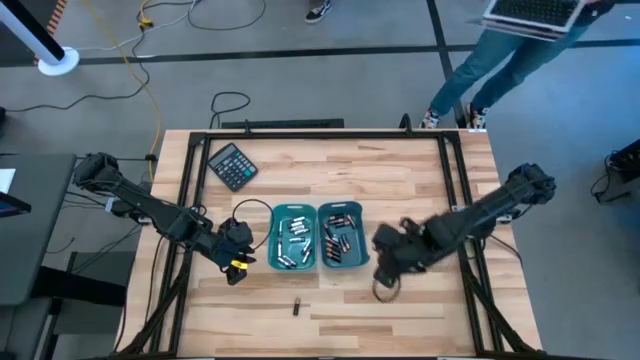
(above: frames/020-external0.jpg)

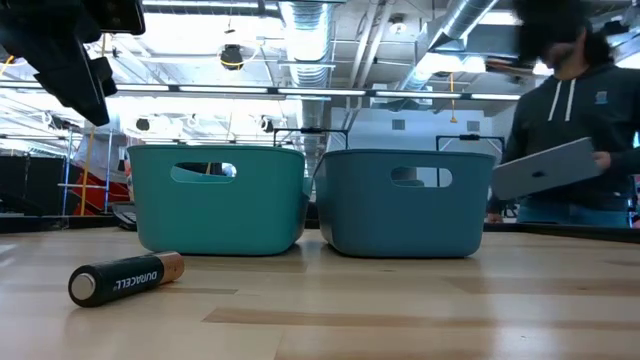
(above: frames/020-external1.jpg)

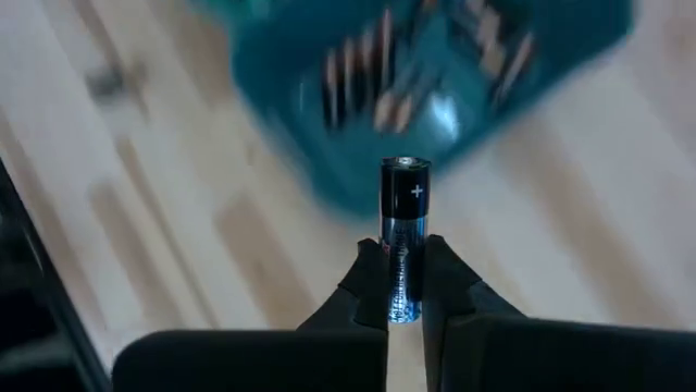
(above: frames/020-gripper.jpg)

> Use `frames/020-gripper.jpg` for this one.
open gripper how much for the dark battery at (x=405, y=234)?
About 1.2 centimeters.
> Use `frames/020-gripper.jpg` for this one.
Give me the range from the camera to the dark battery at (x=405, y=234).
About 9.5 centimeters.
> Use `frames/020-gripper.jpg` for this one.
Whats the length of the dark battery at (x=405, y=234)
About 4.2 centimeters.
